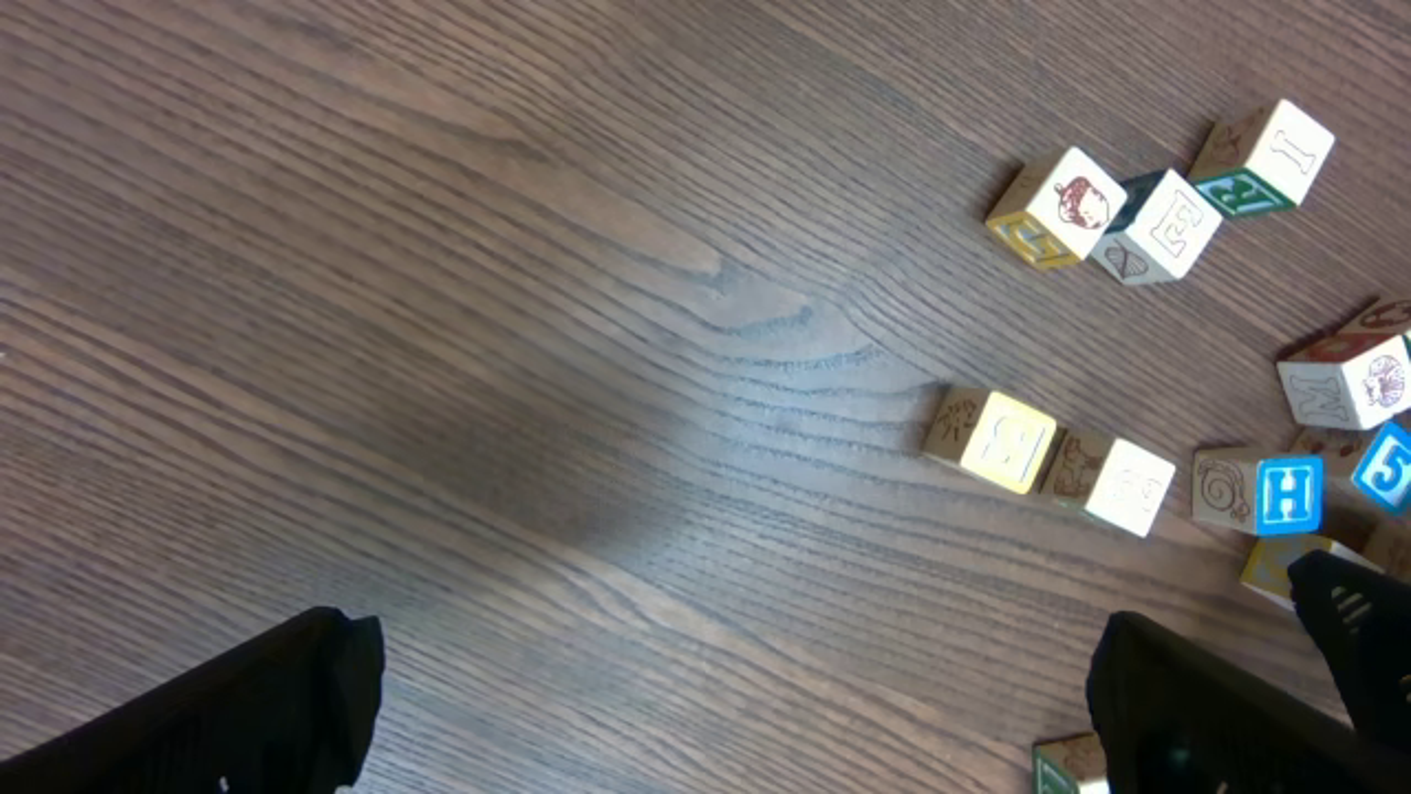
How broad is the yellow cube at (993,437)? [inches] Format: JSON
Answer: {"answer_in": 1.6}
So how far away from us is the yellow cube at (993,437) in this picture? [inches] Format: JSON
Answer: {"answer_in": 10.3}
